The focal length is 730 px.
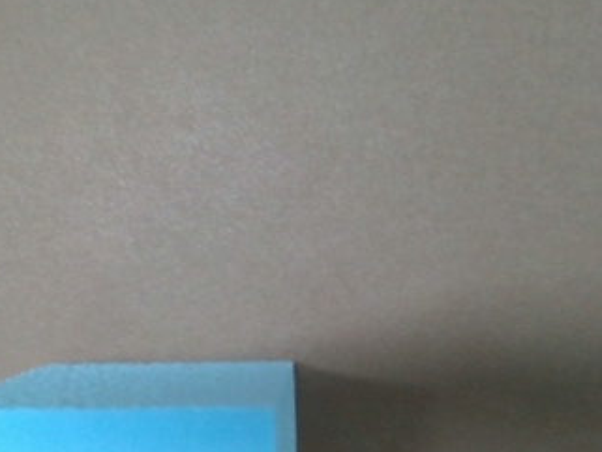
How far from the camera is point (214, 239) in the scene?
0.166m

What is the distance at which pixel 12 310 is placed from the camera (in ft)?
0.549

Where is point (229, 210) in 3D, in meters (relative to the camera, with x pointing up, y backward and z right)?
(0.003, -0.167, -0.016)

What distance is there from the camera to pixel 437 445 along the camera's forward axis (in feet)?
0.524

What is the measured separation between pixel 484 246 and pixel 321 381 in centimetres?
4.5

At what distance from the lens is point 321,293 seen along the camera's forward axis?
164 millimetres

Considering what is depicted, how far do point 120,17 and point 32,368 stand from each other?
8.6cm

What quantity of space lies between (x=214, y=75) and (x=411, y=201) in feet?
0.173

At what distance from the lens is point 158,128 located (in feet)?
0.554

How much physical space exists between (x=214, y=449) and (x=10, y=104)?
0.352ft

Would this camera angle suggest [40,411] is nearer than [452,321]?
Yes

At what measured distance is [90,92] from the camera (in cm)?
17.0

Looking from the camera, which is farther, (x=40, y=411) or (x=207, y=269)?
(x=207, y=269)

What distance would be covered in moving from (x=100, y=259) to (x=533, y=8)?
0.109 m

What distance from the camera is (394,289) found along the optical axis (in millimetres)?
163

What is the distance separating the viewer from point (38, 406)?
0.353ft

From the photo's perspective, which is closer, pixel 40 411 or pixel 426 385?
pixel 40 411

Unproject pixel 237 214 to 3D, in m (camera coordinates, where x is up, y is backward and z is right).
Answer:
(0.002, -0.166, -0.015)

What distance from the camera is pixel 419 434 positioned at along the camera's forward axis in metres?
0.159

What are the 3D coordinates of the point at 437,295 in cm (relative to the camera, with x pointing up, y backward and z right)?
(-1.5, -16.3, 2.9)
